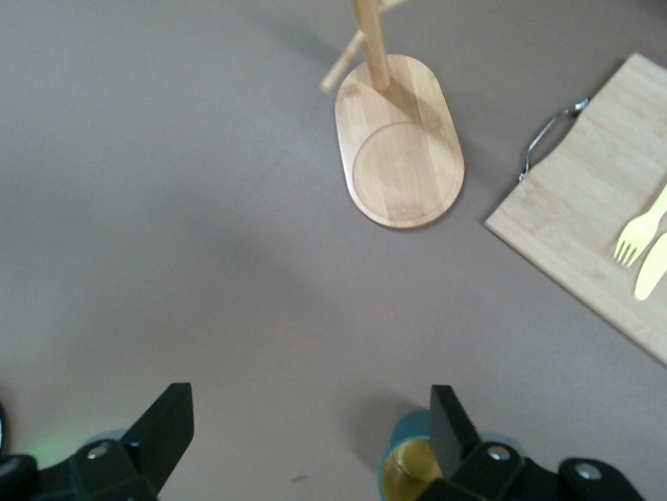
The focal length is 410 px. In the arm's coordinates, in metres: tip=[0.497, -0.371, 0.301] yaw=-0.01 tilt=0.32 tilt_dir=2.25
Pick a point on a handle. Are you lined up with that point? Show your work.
Handle: at (577, 109)
Spot straight below the gripper: (385, 349)
Gap right in the picture ≈ 0.223 m
Gap up in the picture ≈ 0.258 m
Picture right, in the arm's axes = (cos(yaw), sin(yaw)) = (cos(-0.01), sin(-0.01)) = (1.000, -0.010)
Picture up, in the arm's axes = (-sin(yaw), cos(yaw)) = (0.010, 1.000)
Move = gap right * picture right + gap up * picture up = 0.223 * (1.000, -0.010) + 0.258 * (0.010, 1.000) = (0.226, 0.256) m
New position = tip + move = (0.497, -0.371) + (0.226, 0.256) = (0.723, -0.115) m
Distance to move = sqrt(0.226^2 + 0.256^2) = 0.341 m
Lined up (within 0.02 m)? 0.341 >= 0.02, so no
